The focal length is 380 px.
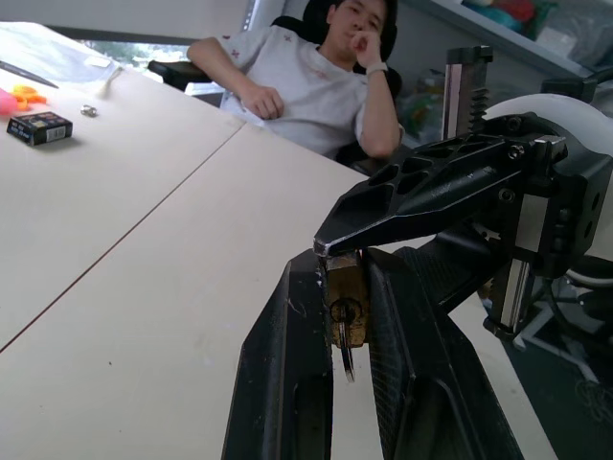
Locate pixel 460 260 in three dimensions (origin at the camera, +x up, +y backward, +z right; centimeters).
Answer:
(-1.0, -13.2, 5.4)

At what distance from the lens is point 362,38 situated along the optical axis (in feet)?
3.353

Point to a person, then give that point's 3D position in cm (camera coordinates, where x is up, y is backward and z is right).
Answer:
[317,77], at (42.7, -103.0, 3.0)

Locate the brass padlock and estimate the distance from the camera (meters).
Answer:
[346,291], 0.088 meters

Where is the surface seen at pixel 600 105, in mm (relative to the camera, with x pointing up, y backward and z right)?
(46, -133, 105)

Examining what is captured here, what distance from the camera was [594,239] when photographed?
125mm

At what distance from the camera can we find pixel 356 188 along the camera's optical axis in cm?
10.5

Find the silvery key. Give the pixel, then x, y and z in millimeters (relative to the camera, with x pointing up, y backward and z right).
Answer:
(344, 352), at (-30, -93, 9)

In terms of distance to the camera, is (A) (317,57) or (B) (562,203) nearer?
(B) (562,203)

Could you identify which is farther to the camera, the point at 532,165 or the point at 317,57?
the point at 317,57

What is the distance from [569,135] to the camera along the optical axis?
0.124 metres

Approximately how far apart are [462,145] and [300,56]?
3.374 feet

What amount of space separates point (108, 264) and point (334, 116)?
2.767 feet

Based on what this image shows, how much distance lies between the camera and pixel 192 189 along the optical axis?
0.403 meters

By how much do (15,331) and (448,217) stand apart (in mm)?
226

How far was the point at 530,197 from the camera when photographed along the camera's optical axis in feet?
0.384

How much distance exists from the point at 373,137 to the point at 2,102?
0.785 metres

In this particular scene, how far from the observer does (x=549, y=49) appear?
128.8 cm

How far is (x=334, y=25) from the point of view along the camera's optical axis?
1.039m

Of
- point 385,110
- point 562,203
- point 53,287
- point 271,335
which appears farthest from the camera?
point 385,110
